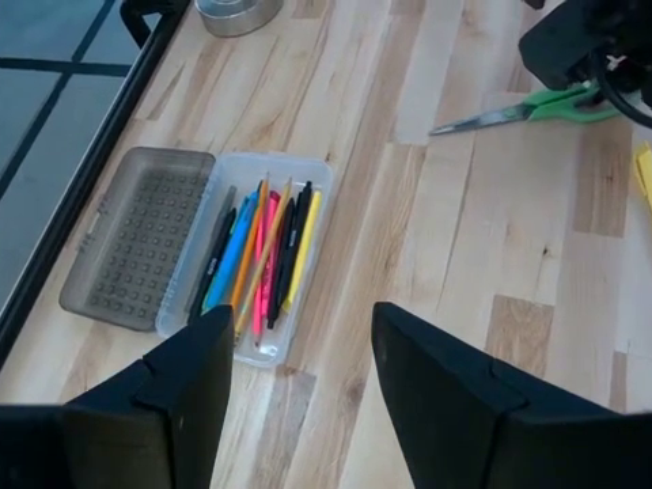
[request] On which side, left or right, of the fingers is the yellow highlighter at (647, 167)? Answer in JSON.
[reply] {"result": "right"}
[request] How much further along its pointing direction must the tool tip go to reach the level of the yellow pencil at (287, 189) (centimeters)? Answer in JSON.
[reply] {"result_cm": 36.9}
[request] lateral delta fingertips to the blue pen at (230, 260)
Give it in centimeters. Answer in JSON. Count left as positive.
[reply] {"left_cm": 4.8}
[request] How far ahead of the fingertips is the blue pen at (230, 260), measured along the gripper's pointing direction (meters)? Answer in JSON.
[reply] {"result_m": 0.330}
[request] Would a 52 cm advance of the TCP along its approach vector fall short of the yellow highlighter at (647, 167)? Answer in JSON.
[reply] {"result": false}
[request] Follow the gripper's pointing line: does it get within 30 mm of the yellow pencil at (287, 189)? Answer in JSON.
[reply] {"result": false}
